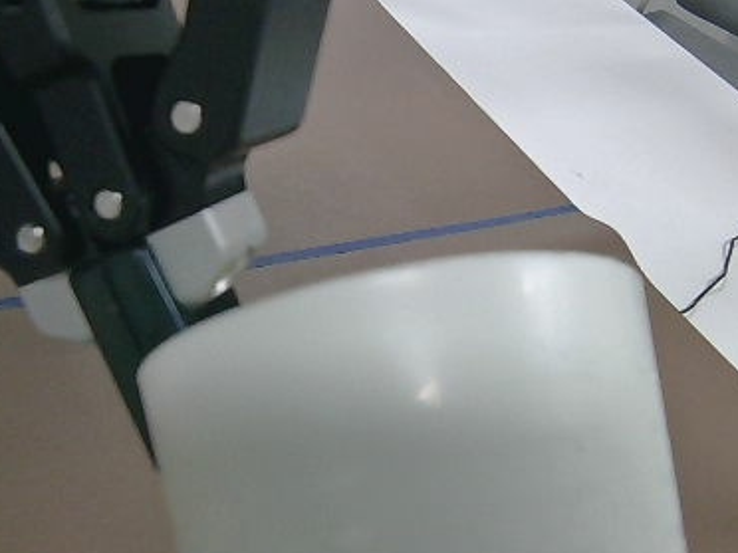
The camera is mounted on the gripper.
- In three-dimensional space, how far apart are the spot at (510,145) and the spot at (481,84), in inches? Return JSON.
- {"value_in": 13.3}
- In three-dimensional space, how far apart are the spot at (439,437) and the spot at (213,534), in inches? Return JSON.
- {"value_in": 1.4}
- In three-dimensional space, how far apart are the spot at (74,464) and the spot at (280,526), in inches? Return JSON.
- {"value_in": 16.4}
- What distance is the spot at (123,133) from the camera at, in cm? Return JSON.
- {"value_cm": 15.1}
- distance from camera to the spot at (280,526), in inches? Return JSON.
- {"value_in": 4.7}
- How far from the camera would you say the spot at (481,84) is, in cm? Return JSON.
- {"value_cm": 120.4}
